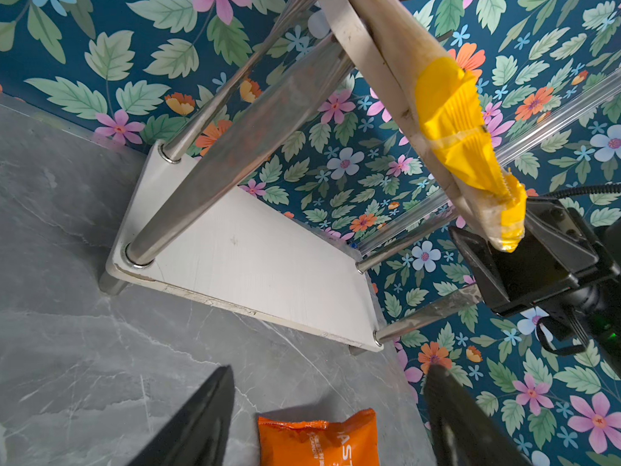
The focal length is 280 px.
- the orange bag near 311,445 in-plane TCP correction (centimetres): left 3, down 31
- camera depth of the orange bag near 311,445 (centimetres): 36
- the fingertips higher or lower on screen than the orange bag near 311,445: higher
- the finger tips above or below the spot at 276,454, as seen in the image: above
